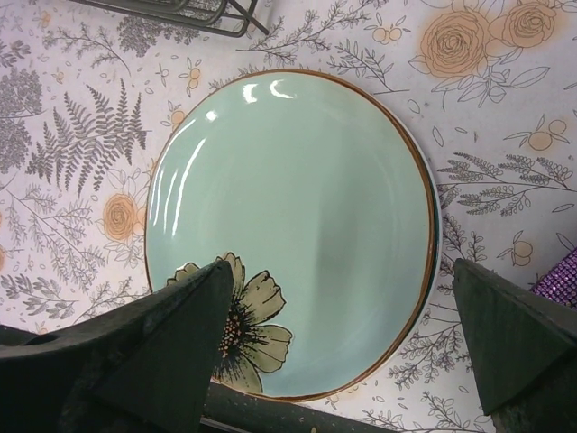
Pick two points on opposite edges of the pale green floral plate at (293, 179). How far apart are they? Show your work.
Real size ≈ 19.6 cm
Edges: (206, 99), (383, 363)
Size in pixels = sqrt((383 - 206)^2 + (363 - 99)^2) = 318 px
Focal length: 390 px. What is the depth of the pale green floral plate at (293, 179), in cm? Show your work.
Distance from the camera = focal length * real size / size in pixels = 390 * 19.6 / 318 = 24.0 cm
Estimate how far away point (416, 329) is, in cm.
23.1
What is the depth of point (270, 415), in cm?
27.9
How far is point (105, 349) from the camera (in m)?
0.072
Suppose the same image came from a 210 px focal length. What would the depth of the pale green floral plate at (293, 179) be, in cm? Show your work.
Distance from the camera = focal length * real size / size in pixels = 210 * 19.6 / 318 = 12.9 cm
